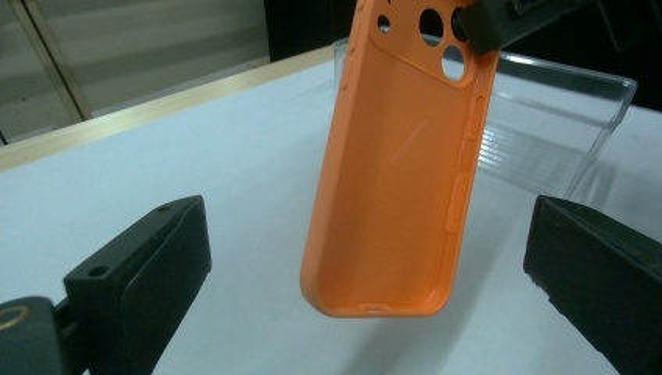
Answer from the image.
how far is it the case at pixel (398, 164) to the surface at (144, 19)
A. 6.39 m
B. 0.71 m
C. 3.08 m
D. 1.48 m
D.
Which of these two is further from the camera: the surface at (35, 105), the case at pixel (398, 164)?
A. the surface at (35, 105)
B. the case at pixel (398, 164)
A.
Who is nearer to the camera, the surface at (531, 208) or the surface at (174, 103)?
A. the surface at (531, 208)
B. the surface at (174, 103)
A.
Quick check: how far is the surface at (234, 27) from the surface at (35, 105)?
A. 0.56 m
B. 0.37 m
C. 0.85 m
C.
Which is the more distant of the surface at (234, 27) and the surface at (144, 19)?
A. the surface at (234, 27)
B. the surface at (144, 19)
A.
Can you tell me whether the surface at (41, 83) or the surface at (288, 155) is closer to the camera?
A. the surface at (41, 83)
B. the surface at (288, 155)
B.
